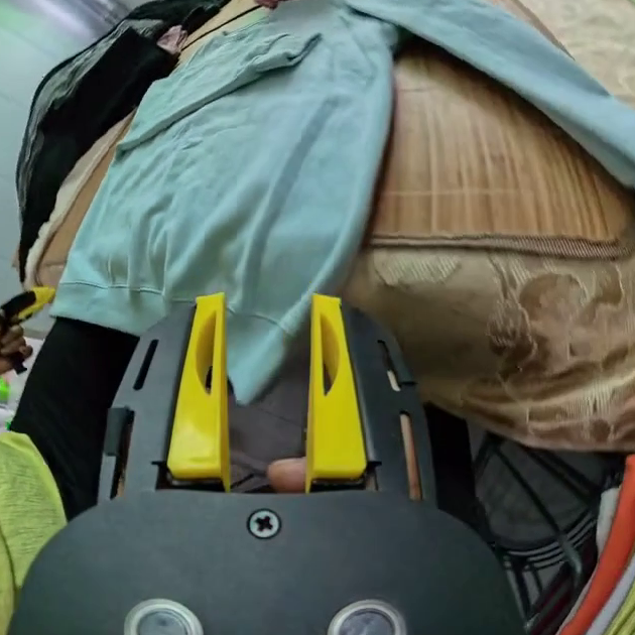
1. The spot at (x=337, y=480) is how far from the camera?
about 0.064 metres
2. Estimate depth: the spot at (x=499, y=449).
about 0.496 metres
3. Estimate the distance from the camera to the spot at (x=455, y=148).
about 0.199 metres
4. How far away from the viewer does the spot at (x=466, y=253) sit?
about 0.182 metres
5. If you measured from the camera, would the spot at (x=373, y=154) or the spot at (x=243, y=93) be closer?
the spot at (x=373, y=154)
